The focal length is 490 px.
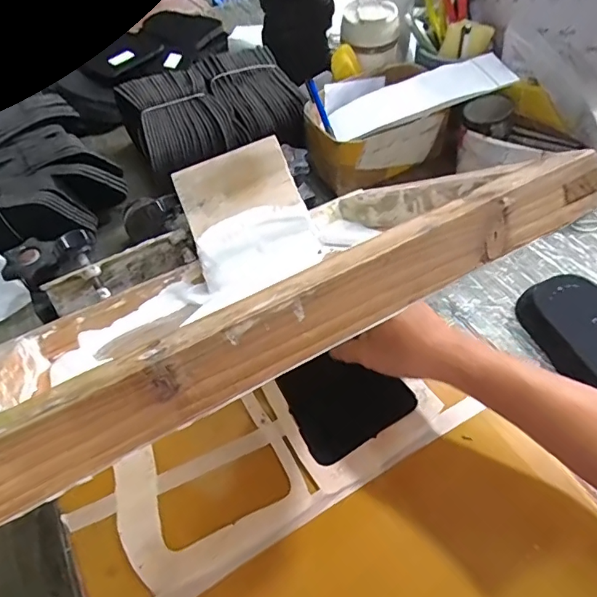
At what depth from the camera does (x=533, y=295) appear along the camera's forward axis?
50.7 cm

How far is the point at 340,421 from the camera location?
21.23 inches

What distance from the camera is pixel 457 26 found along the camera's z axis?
0.652 m

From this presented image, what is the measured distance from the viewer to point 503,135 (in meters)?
0.615

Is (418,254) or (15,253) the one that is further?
(15,253)

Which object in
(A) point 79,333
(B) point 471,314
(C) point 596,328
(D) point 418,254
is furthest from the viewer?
(B) point 471,314

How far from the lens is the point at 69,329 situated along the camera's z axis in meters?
0.396

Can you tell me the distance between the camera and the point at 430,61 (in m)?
0.676

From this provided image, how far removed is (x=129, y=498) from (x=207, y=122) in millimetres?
485

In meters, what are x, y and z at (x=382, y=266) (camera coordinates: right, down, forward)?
(0.038, -0.014, 0.220)

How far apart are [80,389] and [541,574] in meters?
0.336

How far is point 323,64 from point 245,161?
0.395m

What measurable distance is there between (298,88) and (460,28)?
228 mm

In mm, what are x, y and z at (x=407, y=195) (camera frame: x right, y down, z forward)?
(83, -79, 371)

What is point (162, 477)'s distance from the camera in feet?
1.284

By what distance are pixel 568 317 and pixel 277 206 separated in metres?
0.314

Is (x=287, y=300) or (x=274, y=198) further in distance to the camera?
(x=274, y=198)

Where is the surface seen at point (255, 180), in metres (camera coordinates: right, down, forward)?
(-0.037, -0.100, 0.411)

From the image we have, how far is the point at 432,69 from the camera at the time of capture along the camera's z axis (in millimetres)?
678

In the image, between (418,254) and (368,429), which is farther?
(368,429)

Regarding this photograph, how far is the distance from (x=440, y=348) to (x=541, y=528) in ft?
0.498

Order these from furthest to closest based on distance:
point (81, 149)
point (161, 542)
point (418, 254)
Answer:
point (81, 149)
point (161, 542)
point (418, 254)

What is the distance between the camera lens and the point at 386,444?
1.311 feet
